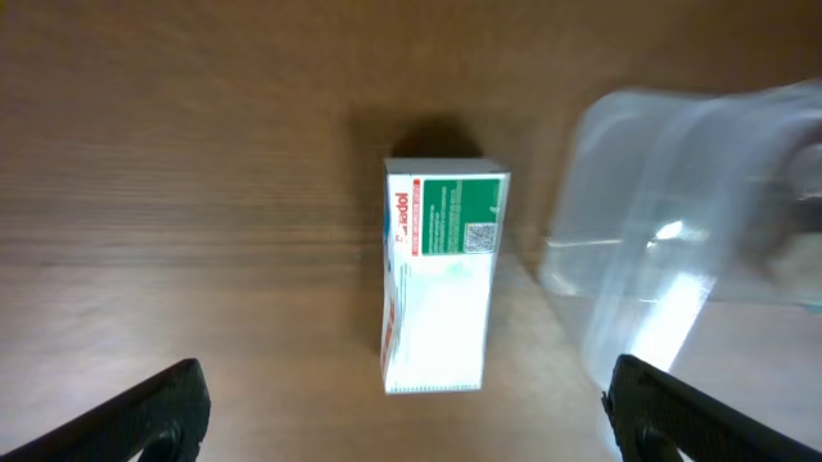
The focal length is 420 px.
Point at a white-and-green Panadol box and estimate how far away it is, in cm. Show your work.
Position in the image: (446, 193)
Edges: (386, 274), (493, 277)
Apparent size = √((493 - 386)² + (277 - 274)²) = 107 px
Real size ≈ 4.8 cm
Distance from the camera = focal length × real size / apparent size = 420 × 4.8 / 107 = 18.8 cm
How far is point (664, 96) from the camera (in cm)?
19.4
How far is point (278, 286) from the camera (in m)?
0.216
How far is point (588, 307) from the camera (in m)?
0.240
